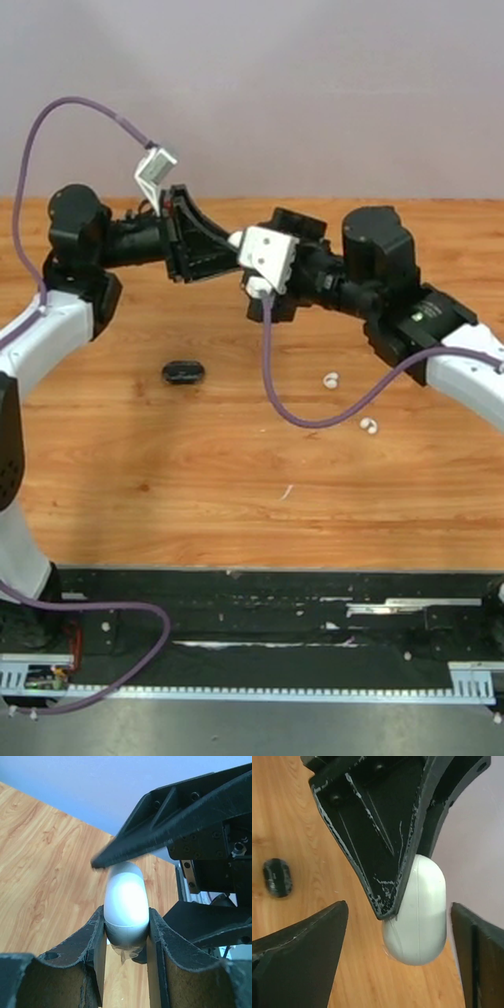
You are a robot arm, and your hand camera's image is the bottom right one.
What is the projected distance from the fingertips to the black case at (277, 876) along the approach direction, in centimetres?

15.3 centimetres

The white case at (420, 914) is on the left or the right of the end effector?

right

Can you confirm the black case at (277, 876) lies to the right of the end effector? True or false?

false

